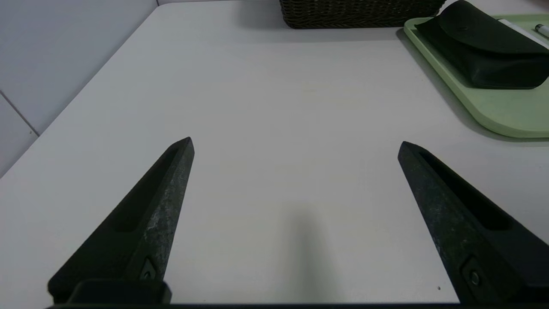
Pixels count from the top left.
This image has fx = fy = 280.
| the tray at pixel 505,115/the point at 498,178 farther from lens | The tray at pixel 505,115 |
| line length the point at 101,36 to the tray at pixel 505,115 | 50 centimetres |
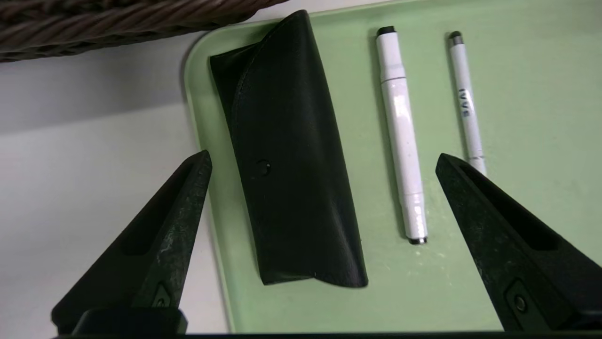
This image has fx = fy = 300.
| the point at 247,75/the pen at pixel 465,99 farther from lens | The pen at pixel 465,99 |
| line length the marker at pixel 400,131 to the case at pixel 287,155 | 8 centimetres |
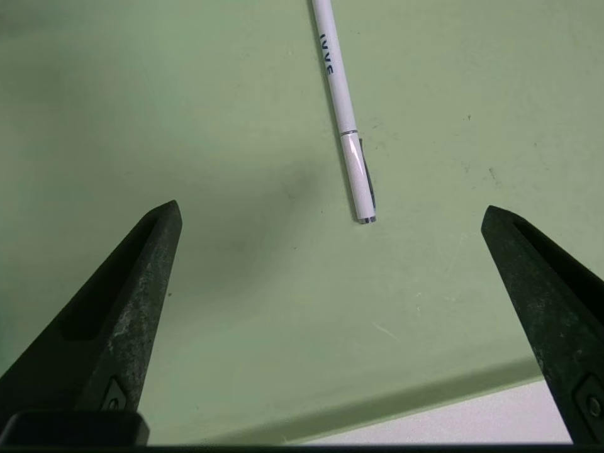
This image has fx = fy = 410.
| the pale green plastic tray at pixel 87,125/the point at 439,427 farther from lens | The point at 439,427 |
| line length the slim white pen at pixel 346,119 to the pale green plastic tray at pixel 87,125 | 13 centimetres |
